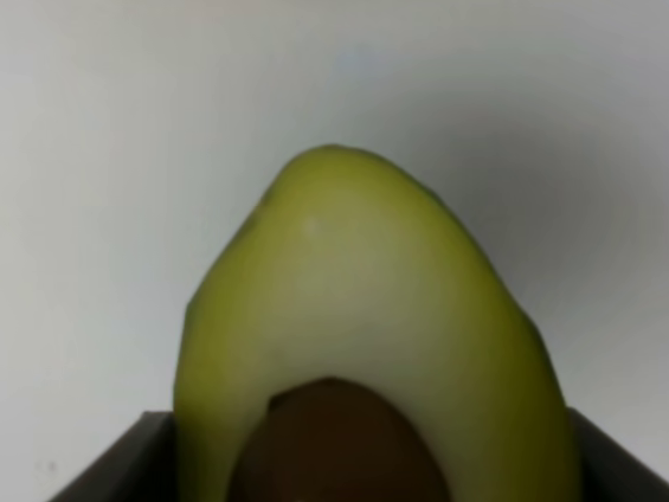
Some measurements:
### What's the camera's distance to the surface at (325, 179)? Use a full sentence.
The surface at (325, 179) lies at roughly 10.1 cm from the camera.

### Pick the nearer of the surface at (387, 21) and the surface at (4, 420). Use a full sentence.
Between the surface at (387, 21) and the surface at (4, 420), the lens is nearest to the surface at (387, 21).

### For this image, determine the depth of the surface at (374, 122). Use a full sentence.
The distance between the lens and the surface at (374, 122) is 15.2 cm.

